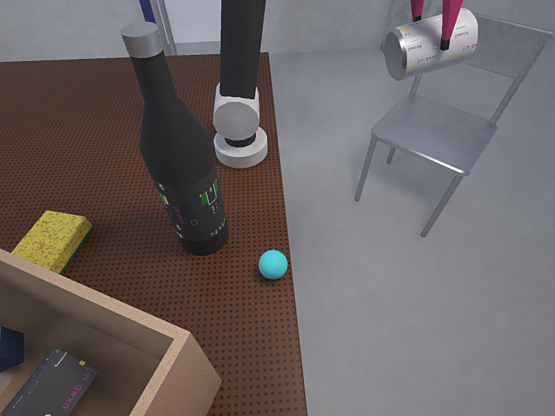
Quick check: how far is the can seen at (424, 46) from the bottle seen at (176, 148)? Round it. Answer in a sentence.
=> As the crow flies, the can seen at (424, 46) to the bottle seen at (176, 148) is 14 in.
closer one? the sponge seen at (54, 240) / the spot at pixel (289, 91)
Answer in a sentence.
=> Of the sponge seen at (54, 240) and the spot at pixel (289, 91), nearest the camera position is the sponge seen at (54, 240).
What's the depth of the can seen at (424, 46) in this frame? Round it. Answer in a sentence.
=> The can seen at (424, 46) is at a depth of 18 in.
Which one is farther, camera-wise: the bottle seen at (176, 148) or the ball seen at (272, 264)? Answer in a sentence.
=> Checking the bottle seen at (176, 148) against the ball seen at (272, 264), the farther from the camera turns out to be the ball.
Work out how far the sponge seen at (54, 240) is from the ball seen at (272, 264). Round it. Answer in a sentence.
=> Measured in 3D, the distance from the sponge seen at (54, 240) to the ball seen at (272, 264) is 12 in.
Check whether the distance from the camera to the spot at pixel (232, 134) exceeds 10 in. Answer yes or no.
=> yes
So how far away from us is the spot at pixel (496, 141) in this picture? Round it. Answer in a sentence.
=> Along the camera's viewing axis, the spot at pixel (496, 141) is 82 in out.
